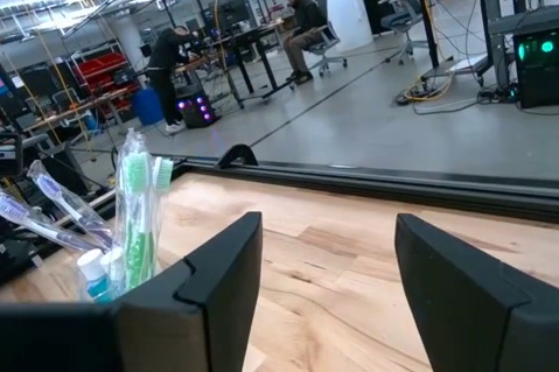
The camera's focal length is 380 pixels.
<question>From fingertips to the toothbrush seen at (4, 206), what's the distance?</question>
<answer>39.5 centimeters</answer>
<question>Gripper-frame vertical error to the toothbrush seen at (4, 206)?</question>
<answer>11.5 centimeters down</answer>
